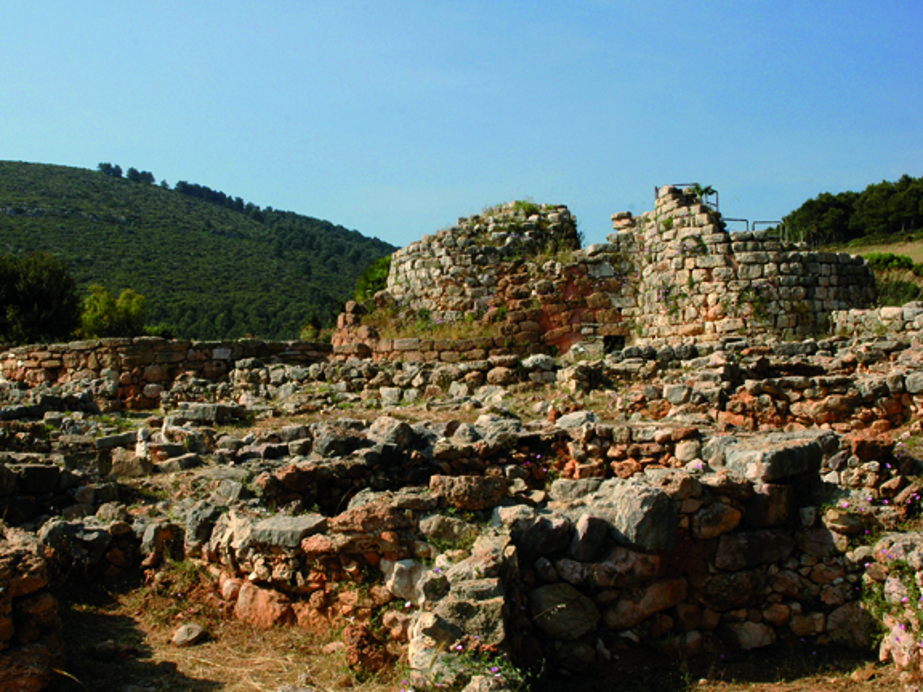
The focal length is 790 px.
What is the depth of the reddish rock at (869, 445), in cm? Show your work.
Endpoints: (846, 441), (894, 441)
Actual size ~ 33.3 cm
Apparent size = 894 - 846 = 48 px
Depth = focal length * actual size / apparent size = 790 * 33.3 / 48 = 548.1 cm
